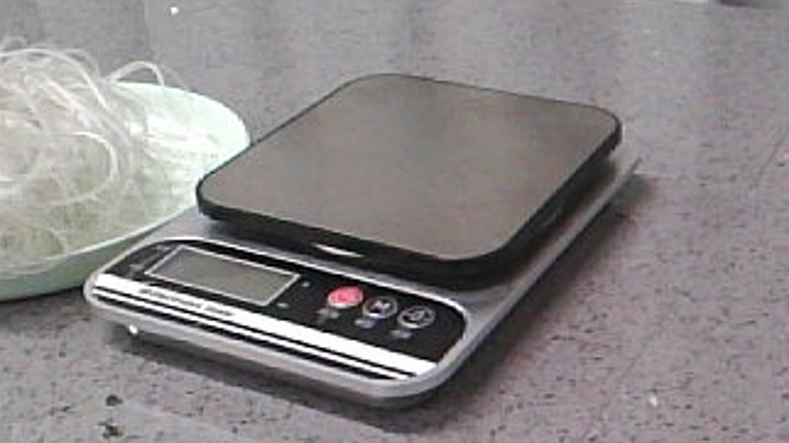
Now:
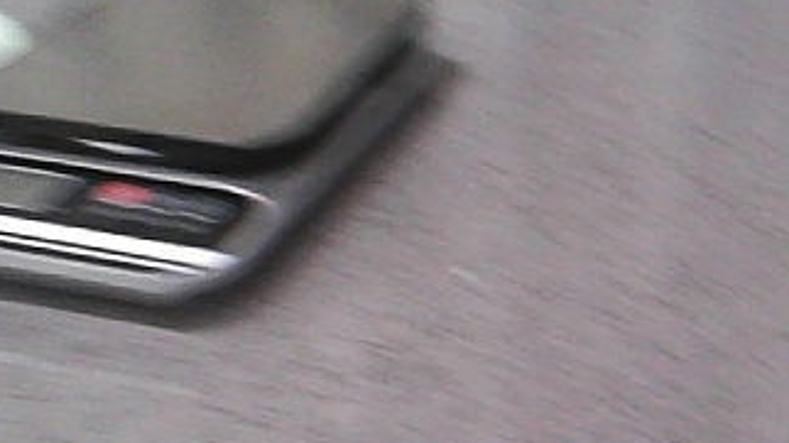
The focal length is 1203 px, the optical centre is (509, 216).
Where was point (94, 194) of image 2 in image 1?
[318, 295]
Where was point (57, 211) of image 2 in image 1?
[287, 309]
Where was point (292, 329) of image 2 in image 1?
[493, 440]
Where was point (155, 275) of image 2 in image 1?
[371, 378]
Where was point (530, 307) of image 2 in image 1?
[717, 439]
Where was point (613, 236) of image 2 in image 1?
out of view
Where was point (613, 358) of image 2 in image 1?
out of view
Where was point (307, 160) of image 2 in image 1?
[511, 276]
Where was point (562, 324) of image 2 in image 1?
out of view
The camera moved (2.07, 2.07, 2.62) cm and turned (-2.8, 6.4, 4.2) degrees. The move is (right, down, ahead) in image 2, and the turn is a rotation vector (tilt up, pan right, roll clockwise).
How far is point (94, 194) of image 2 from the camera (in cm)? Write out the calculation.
Match in image 1: (318, 295)
Lens distortion: small
Without the rotation = (318, 295) rotated by (2.8, -6.4, -4.2) degrees = (182, 256)
Disparity in x = 182 - 94 = 88 px
Pixels from centre = 182 - 509 = -327 px
Depth = (focal length * move right - pixels from centre * move ahead) / disparity = (1203 * 2.07 - (-327) * 2.62) / 88 = (2490.21 - (-856.74)) / 88 = 3346.95 / 88 = 38.0 cm
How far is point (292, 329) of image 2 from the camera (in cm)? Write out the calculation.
Match in image 1: (493, 440)
Lens distortion: small
Without the rotation = (493, 440) rotated by (2.8, -6.4, -4.2) degrees = (373, 387)
Disparity in x = 373 - 292 = 81 px
Pixels from centre = 373 - 509 = -136 px
Depth = (focal length * move right - pixels from centre * move ahead) / disparity = (1203 * 2.07 - (-136) * 2.62) / 81 = (2490.21 - (-356.32)) / 81 = 2846.53 / 81 = 35.1 cm
